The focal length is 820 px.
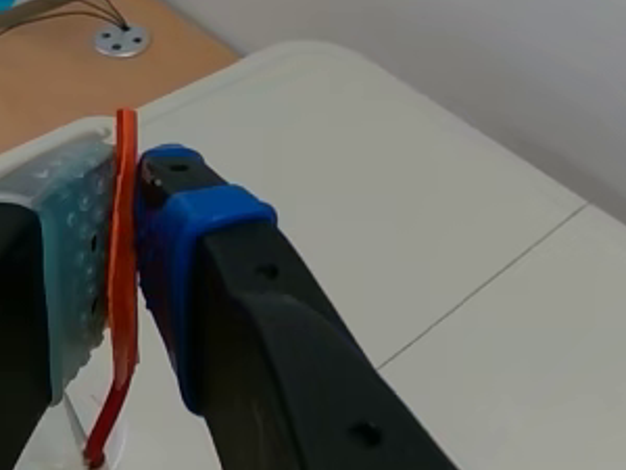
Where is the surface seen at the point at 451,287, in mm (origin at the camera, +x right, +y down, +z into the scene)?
(85, 31, 533)

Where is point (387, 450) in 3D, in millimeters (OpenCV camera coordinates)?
(5, 16, 66)

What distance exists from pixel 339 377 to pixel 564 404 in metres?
0.443

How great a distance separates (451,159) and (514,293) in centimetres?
12.1

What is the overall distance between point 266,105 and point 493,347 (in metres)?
0.250

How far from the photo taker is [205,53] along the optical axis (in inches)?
40.36

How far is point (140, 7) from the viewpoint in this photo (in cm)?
108.3

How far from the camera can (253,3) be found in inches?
37.87

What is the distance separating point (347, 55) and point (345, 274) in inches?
9.13

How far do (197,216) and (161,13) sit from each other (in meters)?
1.038

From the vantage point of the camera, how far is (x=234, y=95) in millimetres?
633

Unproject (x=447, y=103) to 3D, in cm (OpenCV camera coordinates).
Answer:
(13.2, -13.2, 83.0)

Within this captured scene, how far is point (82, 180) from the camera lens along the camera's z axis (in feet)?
0.362

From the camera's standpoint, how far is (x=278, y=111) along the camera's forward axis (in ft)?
2.059

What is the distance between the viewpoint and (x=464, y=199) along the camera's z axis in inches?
23.10

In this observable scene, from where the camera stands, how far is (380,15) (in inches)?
32.70

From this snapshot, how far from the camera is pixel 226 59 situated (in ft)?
3.360

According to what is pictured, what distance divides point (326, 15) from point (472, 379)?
517mm
